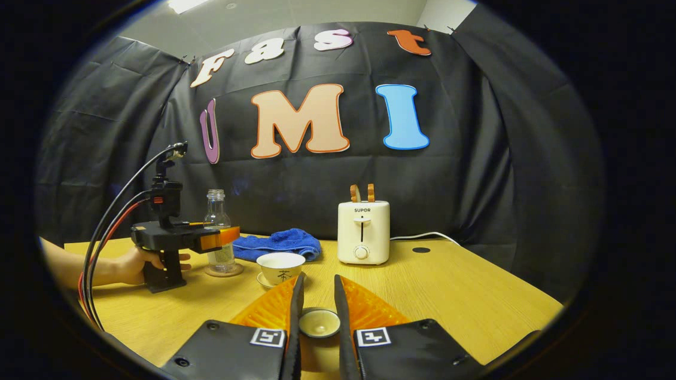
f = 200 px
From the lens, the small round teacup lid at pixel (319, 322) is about 9.2 cm away.
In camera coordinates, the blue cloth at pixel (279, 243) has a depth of 50.8 cm.
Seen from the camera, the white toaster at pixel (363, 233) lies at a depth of 42.2 cm.
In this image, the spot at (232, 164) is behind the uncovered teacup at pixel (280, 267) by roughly 42.7 cm.
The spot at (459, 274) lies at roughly 30.8 cm from the camera.
